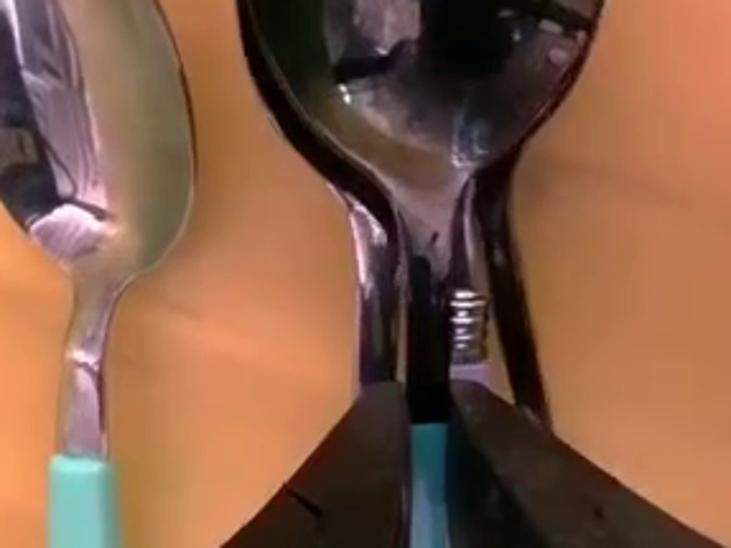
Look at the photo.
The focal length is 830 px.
[request] the depth at the point at [553, 39] in millimetres? Format: JSON
[reply] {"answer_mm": 105}
[request] What's the depth of the metal spoon at [429, 39] in this frame in millimetres? Format: JSON
[reply] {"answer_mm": 105}
[request] How far is the point at [123, 503] from where the picture was taken in millimetres? Format: JSON
[reply] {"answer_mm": 145}
[request] distance from camera to the point at [281, 67] in millimetres? Format: JSON
[reply] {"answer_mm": 104}
[request] is the point at [159, 126] more distant from the lens than the point at [408, 475]
Format: JSON
[reply] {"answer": true}
[request] Check whether the distance from the camera to the point at [368, 365] is below 91 mm. Format: JSON
[reply] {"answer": false}
[request] Find the depth of the point at [100, 279]. Answer in millimetres. Format: JSON
[reply] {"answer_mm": 126}
